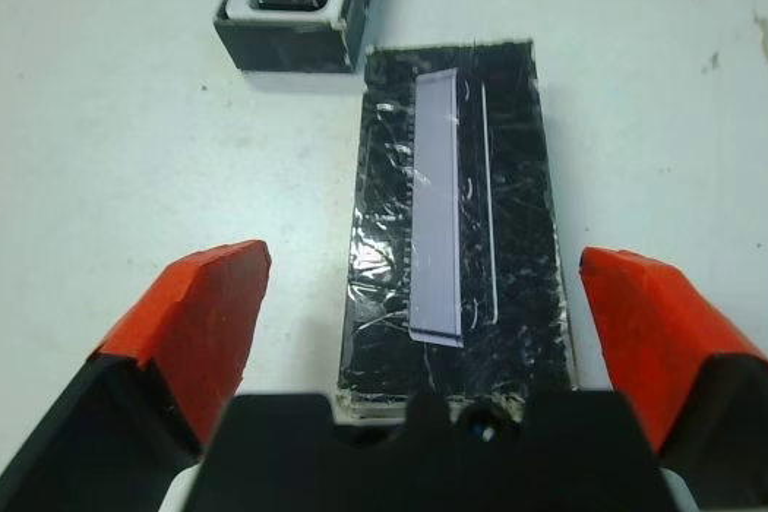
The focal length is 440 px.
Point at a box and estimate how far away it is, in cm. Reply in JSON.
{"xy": [457, 291], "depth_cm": 10.8}
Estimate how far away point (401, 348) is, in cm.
10.4
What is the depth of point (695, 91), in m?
0.161
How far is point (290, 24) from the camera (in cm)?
15.7
